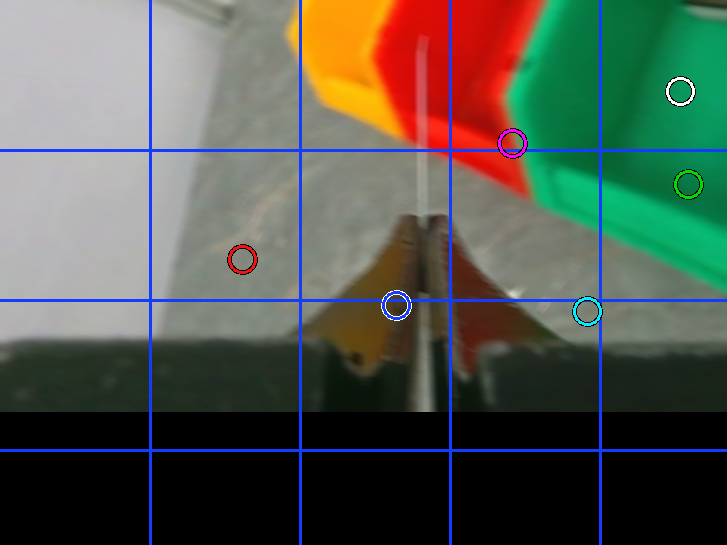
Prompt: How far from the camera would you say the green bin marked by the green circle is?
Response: 27.4cm

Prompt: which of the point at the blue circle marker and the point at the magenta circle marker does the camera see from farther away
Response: the point at the magenta circle marker

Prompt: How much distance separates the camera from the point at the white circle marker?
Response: 28.4cm

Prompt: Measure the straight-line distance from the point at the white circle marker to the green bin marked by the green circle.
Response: 4.6cm

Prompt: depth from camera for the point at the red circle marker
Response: 61.4cm

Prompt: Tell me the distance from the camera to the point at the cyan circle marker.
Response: 30.7cm

